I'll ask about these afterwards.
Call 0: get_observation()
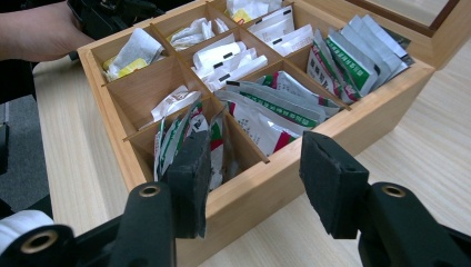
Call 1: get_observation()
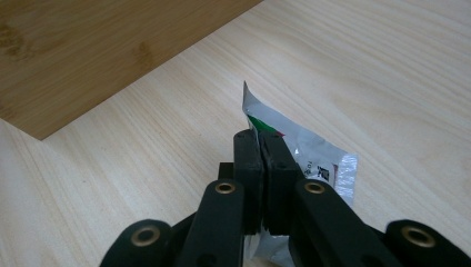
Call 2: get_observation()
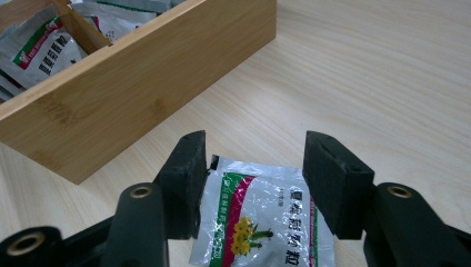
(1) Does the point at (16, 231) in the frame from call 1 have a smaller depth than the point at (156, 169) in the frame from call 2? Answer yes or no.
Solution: yes
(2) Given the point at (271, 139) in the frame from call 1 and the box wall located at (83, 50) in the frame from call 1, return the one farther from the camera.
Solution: the box wall located at (83, 50) in the frame from call 1
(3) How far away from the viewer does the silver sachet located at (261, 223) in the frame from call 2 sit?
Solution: 14.3 centimetres
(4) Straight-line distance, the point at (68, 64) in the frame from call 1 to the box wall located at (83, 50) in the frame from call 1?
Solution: 1.1 centimetres
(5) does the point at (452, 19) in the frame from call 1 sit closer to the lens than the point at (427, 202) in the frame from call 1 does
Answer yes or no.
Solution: no
